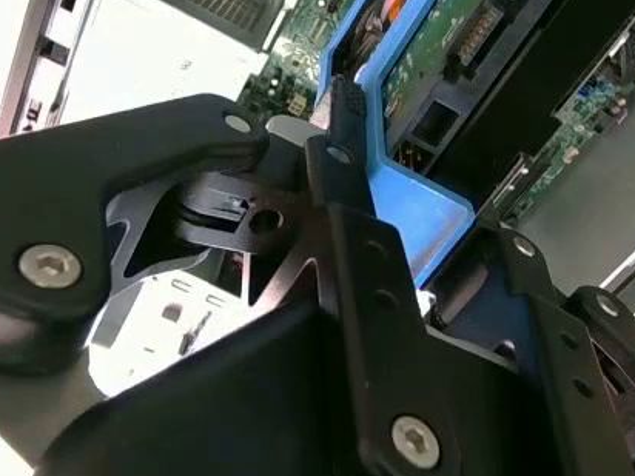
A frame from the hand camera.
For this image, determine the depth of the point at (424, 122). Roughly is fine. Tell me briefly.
About 131 mm from the camera.
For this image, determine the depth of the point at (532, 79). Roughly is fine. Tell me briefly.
About 122 mm from the camera.
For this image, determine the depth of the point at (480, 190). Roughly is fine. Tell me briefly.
About 136 mm from the camera.
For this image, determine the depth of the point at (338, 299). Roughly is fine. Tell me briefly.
About 81 mm from the camera.
